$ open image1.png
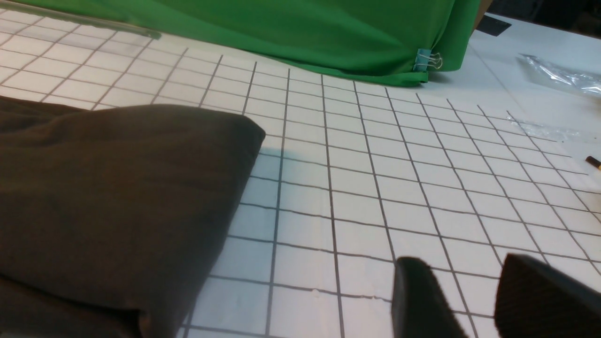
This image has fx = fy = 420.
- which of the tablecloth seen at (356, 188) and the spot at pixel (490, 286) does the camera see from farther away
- The tablecloth seen at (356, 188)
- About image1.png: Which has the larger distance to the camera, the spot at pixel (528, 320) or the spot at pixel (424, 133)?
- The spot at pixel (424, 133)
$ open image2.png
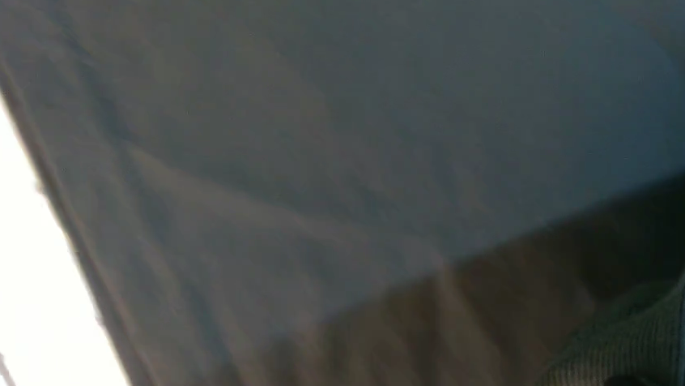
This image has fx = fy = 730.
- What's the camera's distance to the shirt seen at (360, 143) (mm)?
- 243 millimeters
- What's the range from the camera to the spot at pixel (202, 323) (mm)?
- 224 millimeters
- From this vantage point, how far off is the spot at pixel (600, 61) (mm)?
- 275 millimeters
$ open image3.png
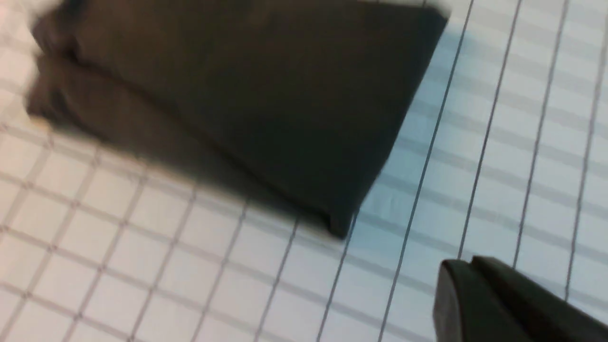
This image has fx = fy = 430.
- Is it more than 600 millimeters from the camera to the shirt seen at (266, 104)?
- No
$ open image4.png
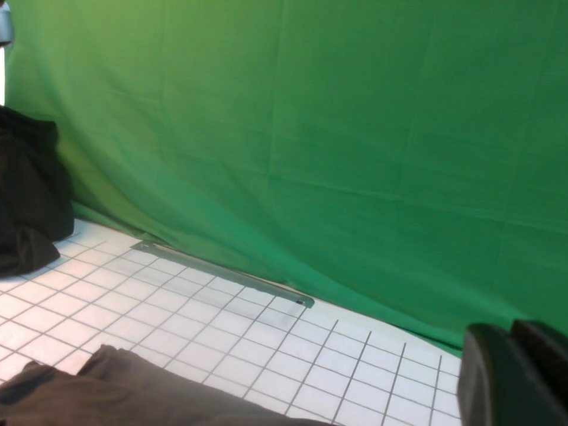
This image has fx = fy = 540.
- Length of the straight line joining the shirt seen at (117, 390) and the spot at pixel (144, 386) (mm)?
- 35 millimeters
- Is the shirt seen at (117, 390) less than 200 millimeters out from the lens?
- No
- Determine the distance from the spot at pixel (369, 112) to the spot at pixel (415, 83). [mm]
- 69 millimeters
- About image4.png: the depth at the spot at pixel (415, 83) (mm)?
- 673 millimeters
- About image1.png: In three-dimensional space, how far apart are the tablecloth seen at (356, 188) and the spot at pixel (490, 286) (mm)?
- 143 millimeters
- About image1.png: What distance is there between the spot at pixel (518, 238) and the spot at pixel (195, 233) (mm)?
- 292 millimeters
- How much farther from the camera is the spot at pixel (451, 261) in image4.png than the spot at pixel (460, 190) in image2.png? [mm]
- 456 millimeters
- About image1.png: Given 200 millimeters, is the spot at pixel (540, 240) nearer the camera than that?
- No
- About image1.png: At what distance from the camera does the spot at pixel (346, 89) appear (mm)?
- 607 millimeters
